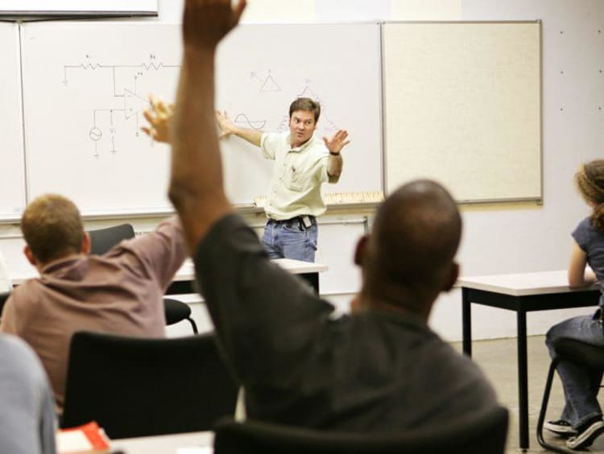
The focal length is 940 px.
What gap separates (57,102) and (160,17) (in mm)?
820

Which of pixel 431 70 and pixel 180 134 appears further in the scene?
pixel 431 70

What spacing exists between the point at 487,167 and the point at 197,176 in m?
5.41

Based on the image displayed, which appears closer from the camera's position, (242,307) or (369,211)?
(242,307)

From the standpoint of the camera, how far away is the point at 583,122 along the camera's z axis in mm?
6523

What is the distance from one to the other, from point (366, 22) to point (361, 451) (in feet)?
17.2

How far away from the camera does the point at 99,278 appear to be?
7.80 feet

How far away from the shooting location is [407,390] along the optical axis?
1.10 metres

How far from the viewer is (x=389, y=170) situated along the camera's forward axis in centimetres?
610

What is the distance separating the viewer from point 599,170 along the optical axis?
370 centimetres

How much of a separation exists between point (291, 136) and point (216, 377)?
3.51 meters

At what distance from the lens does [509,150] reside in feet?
20.8

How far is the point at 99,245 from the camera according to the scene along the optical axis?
4.39 m

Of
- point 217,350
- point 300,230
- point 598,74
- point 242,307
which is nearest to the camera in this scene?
point 242,307

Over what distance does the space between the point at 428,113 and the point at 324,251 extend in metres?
1.14

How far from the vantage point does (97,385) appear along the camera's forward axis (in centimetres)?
209

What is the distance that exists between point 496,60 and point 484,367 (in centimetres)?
207

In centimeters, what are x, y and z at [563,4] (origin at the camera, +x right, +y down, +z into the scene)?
(179, -152, 642)

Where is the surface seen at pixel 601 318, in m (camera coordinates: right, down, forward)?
(1.23, 0.37, 3.85)

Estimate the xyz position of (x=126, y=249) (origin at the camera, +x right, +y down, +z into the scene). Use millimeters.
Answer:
(-462, 58, 2467)

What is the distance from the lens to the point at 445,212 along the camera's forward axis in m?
1.25

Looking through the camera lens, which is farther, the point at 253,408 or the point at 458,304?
the point at 458,304

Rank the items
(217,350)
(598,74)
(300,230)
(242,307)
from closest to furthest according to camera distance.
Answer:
(242,307) < (217,350) < (300,230) < (598,74)
